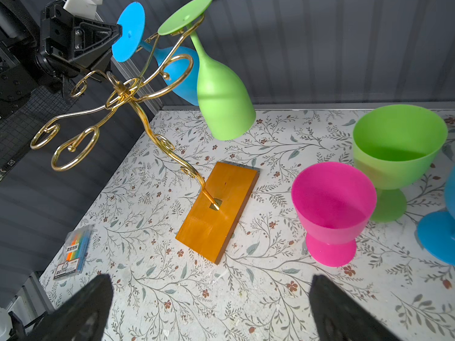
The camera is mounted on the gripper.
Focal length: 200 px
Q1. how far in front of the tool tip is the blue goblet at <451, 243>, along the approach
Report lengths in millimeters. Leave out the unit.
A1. 145

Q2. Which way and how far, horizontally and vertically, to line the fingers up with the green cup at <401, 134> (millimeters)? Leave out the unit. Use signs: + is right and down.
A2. (257, -5)

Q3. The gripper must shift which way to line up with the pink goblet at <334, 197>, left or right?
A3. right

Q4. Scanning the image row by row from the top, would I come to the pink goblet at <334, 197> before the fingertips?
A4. yes

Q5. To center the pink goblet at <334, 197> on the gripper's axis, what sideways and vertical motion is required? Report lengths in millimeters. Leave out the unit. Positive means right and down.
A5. (175, 74)

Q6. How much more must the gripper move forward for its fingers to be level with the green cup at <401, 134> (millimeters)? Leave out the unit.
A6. 198

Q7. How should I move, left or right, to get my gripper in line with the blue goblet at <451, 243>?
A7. right

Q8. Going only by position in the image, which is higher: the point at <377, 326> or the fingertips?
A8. the fingertips

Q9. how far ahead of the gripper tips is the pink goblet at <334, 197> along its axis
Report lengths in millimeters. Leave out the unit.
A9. 175

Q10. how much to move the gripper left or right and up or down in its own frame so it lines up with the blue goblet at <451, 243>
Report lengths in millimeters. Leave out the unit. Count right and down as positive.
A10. (337, 125)

